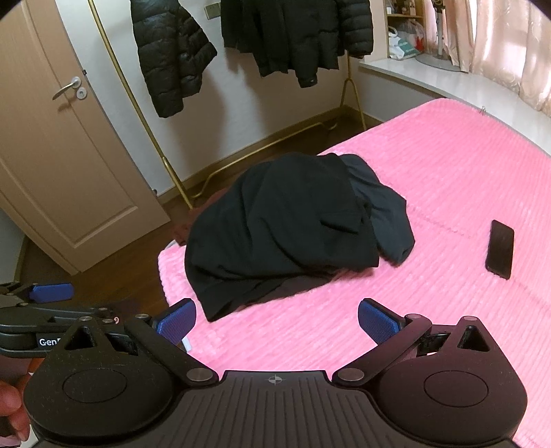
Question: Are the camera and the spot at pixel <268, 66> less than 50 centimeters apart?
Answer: no

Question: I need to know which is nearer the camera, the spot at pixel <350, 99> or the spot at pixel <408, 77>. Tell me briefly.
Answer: The spot at pixel <408, 77>, I think.

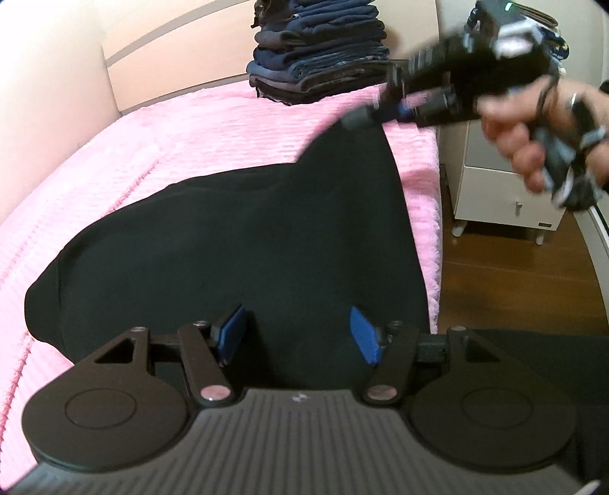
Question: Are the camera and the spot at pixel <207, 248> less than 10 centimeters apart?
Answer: no

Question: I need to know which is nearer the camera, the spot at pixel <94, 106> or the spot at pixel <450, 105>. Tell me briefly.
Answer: The spot at pixel <450, 105>, I think.

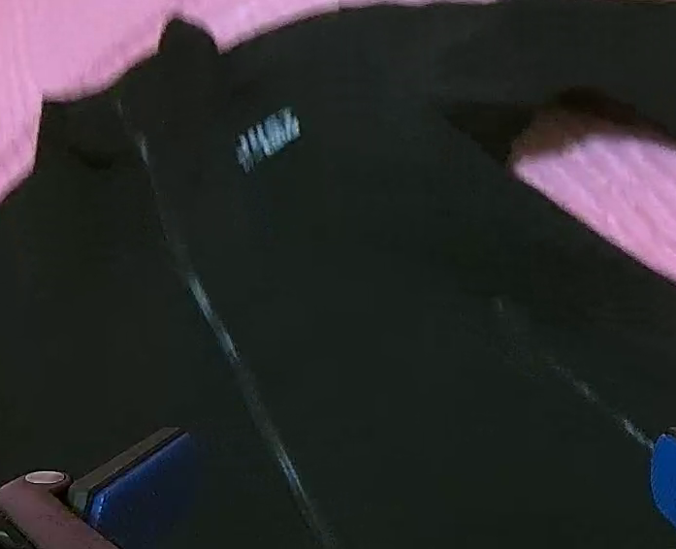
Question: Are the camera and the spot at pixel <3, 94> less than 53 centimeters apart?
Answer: no

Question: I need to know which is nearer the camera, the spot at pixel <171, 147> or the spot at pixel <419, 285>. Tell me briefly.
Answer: The spot at pixel <419, 285>, I think.

